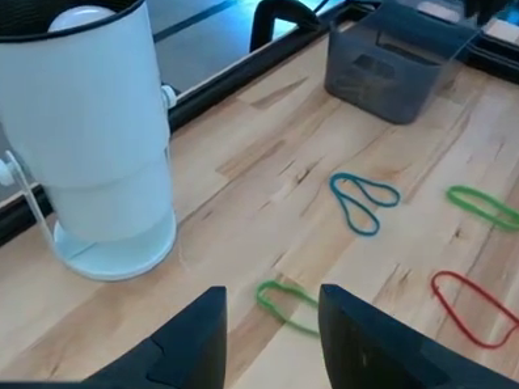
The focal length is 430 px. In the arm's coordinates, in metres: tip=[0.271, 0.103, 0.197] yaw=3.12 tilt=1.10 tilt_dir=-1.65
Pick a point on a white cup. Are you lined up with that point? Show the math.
White cup: pixel (85, 135)
Where the gripper would land if lowered straight down: below the picture
Error right in the picture ≈ -0.093 m
Error up in the picture ≈ 0.145 m
Picture right, in the arm's axes = (cos(yaw), sin(yaw)) = (cos(3.12), sin(3.12)) = (-1.000, 0.022)
Picture up, in the arm's axes = (-sin(yaw), cos(yaw)) = (-0.022, -1.000)
Move = error right × picture right + error up × picture up = -0.093 × (-1.000, 0.022) + 0.145 × (-0.022, -1.000) = (0.090, -0.147) m
New position = tip + move = (0.271, 0.103) + (0.090, -0.147) = (0.361, -0.044) m
Length of the move = √(0.090² + (-0.147)²) = 0.172 m
Lined up (within 0.02 m)? 0.172 ≥ 0.02, so no
